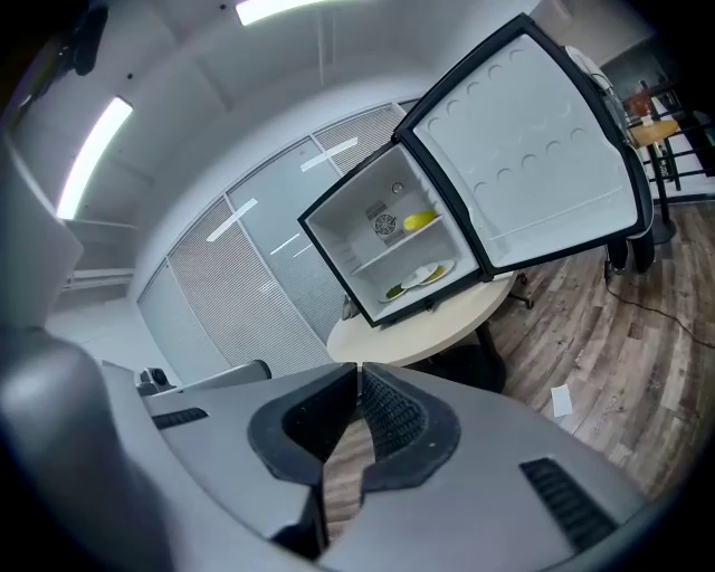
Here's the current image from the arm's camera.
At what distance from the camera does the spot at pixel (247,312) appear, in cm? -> 153 cm
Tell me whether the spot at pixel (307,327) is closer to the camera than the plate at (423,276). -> no
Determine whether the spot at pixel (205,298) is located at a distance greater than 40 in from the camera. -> yes
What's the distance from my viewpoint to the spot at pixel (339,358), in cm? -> 58 cm
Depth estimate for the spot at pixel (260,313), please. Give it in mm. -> 1542 mm
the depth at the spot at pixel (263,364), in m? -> 0.12 m
